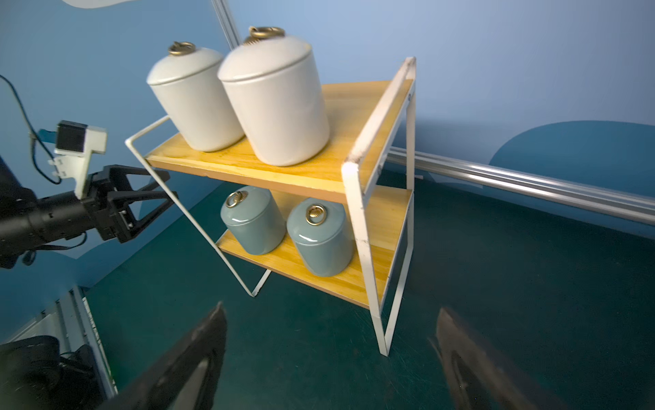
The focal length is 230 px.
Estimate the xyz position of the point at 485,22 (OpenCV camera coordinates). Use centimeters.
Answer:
(27.6, -27.3, 39.5)

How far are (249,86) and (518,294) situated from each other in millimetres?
519

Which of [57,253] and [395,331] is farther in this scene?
[57,253]

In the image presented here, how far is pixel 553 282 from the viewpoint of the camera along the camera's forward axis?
0.407 m

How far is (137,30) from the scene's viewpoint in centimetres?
59.5

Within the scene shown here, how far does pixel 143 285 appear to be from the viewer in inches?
23.00

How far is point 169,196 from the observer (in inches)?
13.40

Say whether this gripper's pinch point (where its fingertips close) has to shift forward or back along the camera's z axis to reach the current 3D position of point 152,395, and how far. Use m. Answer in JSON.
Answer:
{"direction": "back", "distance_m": 0.036}

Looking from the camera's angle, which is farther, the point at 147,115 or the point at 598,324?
the point at 147,115

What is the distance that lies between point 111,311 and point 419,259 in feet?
2.380

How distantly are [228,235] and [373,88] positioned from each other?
325mm

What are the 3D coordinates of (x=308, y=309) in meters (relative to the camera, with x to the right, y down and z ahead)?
(-0.036, 0.217, 0.460)

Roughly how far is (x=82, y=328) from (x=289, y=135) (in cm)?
71.8

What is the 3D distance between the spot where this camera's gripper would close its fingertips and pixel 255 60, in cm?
15.3

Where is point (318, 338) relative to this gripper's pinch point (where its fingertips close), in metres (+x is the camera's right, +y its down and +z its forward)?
(-0.015, 0.196, 0.323)

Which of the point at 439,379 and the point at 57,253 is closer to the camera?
the point at 439,379

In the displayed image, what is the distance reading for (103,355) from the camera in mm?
475

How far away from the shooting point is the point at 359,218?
17.2 centimetres

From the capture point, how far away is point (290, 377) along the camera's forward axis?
0.385m

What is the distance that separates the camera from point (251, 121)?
17.6cm

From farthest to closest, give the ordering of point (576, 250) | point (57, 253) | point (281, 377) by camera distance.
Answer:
1. point (57, 253)
2. point (576, 250)
3. point (281, 377)

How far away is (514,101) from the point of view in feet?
1.403

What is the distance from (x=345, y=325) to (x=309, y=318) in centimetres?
7.2

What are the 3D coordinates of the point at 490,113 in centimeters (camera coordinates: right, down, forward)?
(33.0, -14.9, 46.2)

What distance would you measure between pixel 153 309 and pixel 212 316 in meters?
0.605

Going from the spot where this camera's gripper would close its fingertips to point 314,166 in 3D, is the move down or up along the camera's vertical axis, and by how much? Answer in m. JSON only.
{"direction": "up", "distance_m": 0.072}

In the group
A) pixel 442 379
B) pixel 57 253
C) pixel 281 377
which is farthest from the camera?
pixel 57 253
